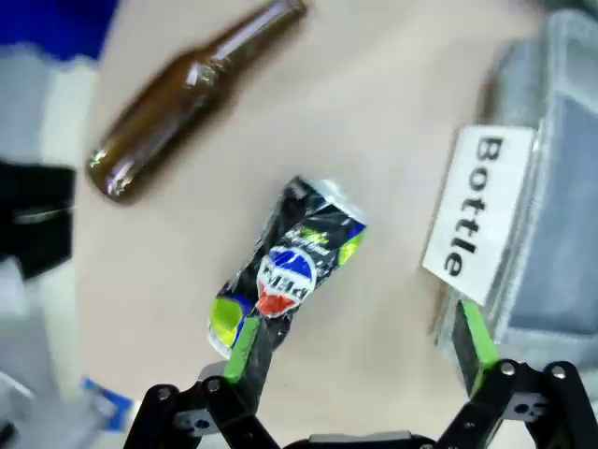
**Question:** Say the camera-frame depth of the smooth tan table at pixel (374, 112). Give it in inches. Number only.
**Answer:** 9.4

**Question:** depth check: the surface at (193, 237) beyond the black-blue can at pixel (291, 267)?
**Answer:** yes

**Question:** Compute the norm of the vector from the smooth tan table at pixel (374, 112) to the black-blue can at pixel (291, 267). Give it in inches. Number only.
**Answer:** 5.3

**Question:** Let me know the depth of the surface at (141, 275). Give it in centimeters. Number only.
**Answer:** 25.8

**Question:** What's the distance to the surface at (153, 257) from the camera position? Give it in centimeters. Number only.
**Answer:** 25.6

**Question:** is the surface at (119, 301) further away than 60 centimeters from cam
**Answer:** no

